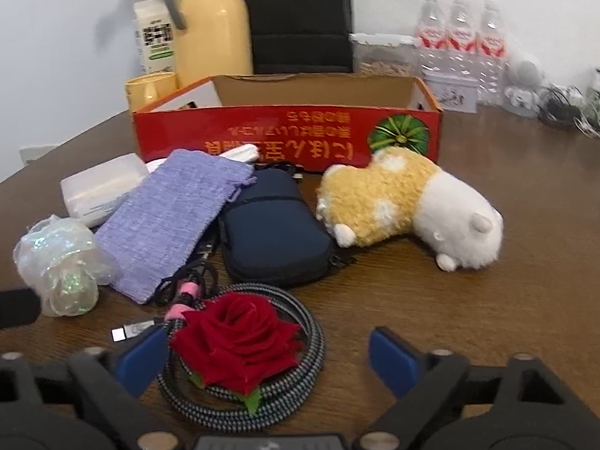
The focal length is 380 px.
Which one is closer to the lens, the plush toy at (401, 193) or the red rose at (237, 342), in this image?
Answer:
red rose
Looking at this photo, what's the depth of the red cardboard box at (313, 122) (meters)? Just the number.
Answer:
0.348
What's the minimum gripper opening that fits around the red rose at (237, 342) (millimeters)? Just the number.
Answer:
48
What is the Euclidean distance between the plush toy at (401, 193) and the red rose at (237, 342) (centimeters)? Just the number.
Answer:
15.6
